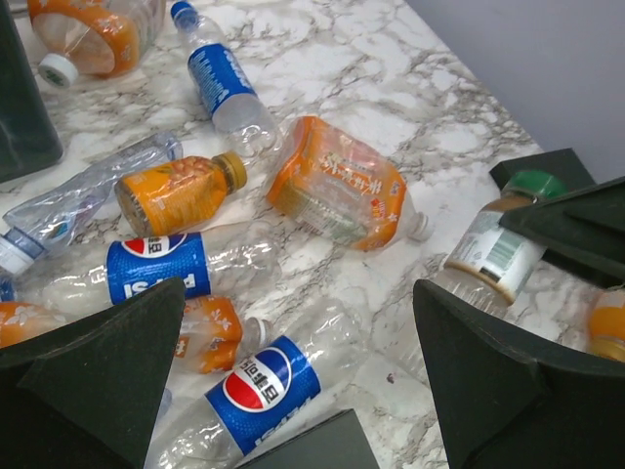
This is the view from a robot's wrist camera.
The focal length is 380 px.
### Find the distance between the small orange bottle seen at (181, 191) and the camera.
33.8 cm.

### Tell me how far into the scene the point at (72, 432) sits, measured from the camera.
8.1 cm.

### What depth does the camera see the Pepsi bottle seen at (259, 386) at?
28.5 cm.

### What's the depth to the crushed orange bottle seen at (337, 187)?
40.1 cm.

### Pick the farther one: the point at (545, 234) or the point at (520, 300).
The point at (520, 300).

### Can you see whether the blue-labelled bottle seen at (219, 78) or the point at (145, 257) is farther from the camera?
The blue-labelled bottle seen at (219, 78).

